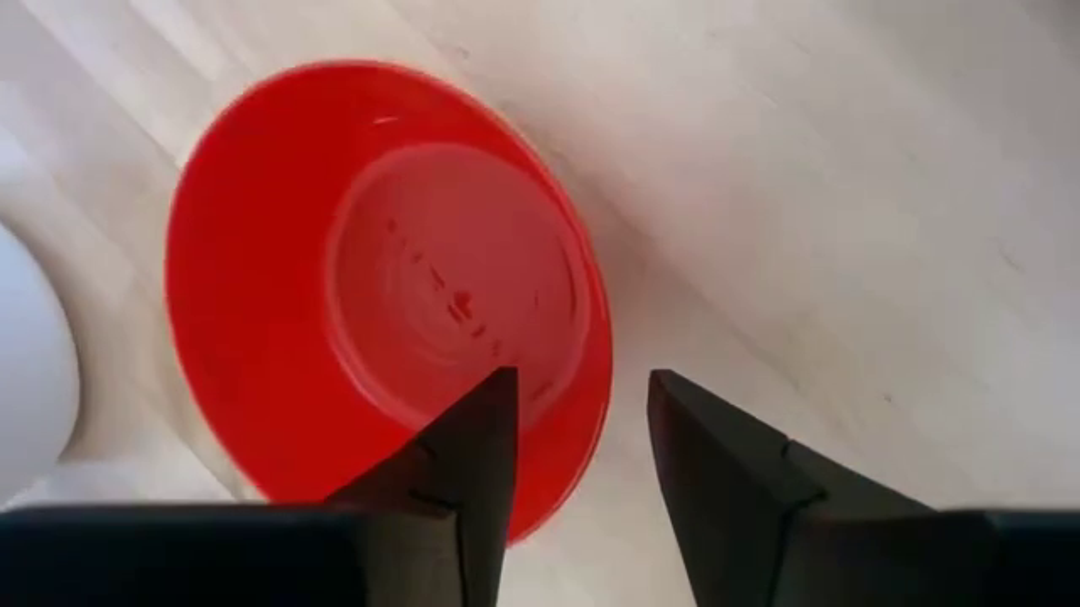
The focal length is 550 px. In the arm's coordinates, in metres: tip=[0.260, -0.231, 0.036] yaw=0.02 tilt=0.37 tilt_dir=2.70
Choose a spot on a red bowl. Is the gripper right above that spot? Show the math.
Red bowl: at (390, 287)
Going straight down, the gripper lands at: (631, 337)
Gap right in the image ≈ -0.072 m
Gap up in the image ≈ 0.011 m
Image right, in the arm's axes = (cos(yaw), sin(yaw)) = (cos(0.02), sin(0.02)) = (1.000, 0.020)
Image up, in the arm's axes = (-sin(yaw), cos(yaw)) = (-0.020, 1.000)
Move = gap right * image right + gap up * image up = -0.072 * (1.000, 0.020) + 0.011 * (-0.020, 1.000) = (-0.072, 0.010) m
Target = tip + move = (0.260, -0.231) + (-0.072, 0.010) = (0.188, -0.221) m
Length of the move = sqrt((-0.072)^2 + 0.010^2) = 0.073 m
Lined up (within 0.02 m)? 0.073 >= 0.02, so no
